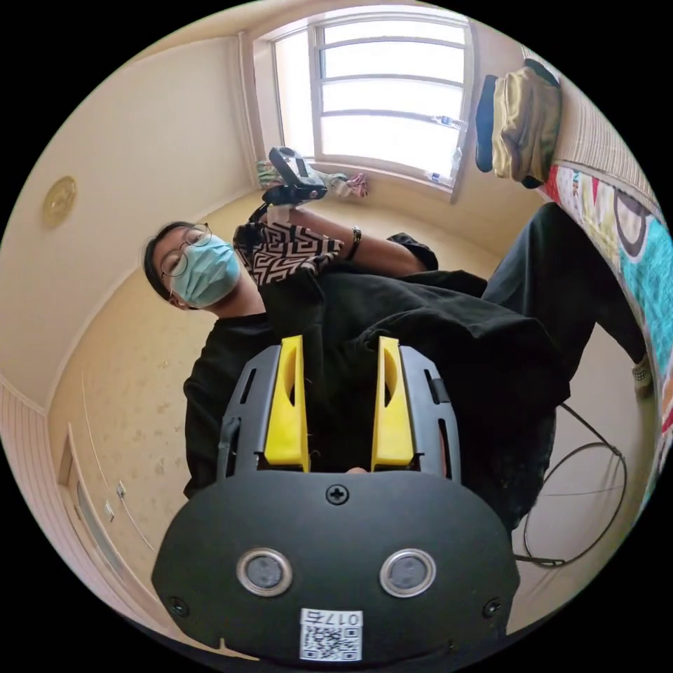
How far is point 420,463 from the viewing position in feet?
0.180

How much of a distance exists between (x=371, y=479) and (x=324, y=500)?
0.046 ft

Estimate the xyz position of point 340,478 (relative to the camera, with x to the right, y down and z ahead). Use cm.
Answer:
(0.1, 3.7, 4.7)

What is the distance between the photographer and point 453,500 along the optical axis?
0.039m

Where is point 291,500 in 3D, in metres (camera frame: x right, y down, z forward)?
(-0.012, 0.041, 0.041)

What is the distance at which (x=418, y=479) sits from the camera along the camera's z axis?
45 millimetres

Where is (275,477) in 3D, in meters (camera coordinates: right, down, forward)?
(-0.017, 0.038, 0.046)

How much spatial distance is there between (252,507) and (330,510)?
0.82 inches

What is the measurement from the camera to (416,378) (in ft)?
0.281

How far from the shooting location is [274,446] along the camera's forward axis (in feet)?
0.201

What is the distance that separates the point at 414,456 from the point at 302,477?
0.126 ft

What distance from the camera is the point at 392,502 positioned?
0.041 m

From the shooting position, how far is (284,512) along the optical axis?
3.9 cm

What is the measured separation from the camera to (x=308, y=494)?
4.3 cm

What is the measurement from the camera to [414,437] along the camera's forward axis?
6.4cm
